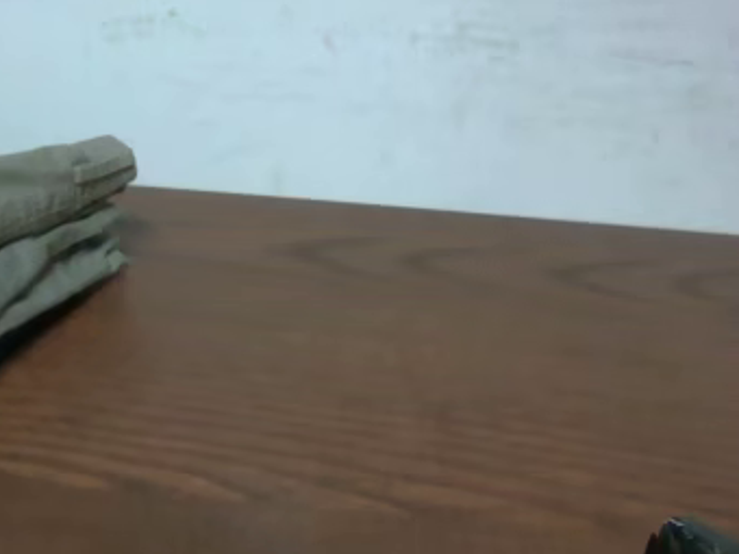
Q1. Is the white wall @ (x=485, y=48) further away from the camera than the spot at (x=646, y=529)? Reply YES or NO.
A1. YES

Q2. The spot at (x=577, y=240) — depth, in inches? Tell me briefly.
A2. Along the camera's viewing axis, the spot at (x=577, y=240) is 23.3 inches out.

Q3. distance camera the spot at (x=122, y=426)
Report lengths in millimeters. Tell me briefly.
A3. The camera is separated from the spot at (x=122, y=426) by 344 millimeters.

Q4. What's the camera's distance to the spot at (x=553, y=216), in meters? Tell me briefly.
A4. From the lens, the spot at (x=553, y=216) is about 0.624 meters away.

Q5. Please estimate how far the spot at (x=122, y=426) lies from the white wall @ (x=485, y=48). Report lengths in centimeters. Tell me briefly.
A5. Measured in 3D, the distance from the spot at (x=122, y=426) to the white wall @ (x=485, y=48) is 39.0 centimeters.

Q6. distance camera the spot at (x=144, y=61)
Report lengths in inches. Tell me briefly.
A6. The spot at (x=144, y=61) lies at roughly 21.9 inches from the camera.

